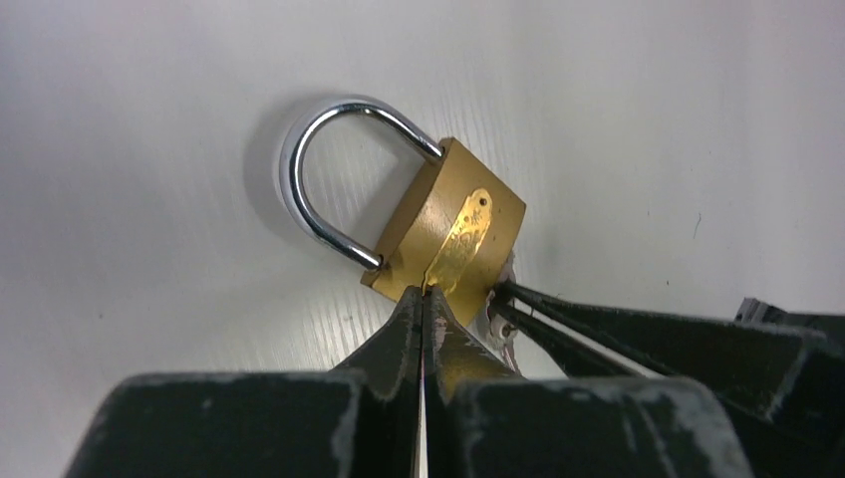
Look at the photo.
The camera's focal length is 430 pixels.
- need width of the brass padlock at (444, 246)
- That'd be about 5.6cm.
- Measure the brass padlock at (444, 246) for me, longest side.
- 9.7cm or so.
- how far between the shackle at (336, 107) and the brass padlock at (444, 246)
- It comes to 6.4cm.
